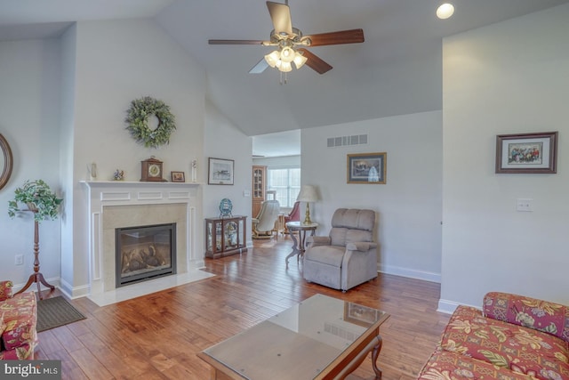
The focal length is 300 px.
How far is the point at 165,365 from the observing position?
2.25 meters

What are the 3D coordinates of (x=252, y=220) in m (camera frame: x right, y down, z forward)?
(-0.75, 0.70, 6.93)

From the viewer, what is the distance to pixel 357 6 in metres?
3.08

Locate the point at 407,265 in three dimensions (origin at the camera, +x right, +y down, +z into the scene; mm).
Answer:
(1876, 1151, 4559)

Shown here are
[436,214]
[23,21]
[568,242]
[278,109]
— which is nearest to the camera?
[568,242]

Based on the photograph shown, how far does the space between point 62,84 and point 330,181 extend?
13.6ft

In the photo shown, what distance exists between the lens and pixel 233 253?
5824mm

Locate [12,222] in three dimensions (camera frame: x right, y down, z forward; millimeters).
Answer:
(-3283, 386, 3605)

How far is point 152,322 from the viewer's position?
2.94 meters

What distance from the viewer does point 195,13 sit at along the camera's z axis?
382 centimetres

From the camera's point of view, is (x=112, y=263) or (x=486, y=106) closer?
(x=486, y=106)

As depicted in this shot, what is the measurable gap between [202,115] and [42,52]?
6.87 ft

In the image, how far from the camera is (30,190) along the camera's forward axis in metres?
3.44

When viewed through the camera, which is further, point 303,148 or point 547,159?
point 303,148

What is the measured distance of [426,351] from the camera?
2.47m

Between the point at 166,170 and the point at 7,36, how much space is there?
7.50 feet

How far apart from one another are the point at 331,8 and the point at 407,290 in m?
3.52

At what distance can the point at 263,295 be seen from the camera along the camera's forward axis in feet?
12.2

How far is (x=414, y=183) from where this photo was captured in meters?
4.48

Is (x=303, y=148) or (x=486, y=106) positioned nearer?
(x=486, y=106)

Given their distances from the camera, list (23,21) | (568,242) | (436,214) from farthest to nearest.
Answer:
(436,214), (23,21), (568,242)

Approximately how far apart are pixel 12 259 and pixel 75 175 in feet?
4.33

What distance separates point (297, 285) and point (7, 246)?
358 cm
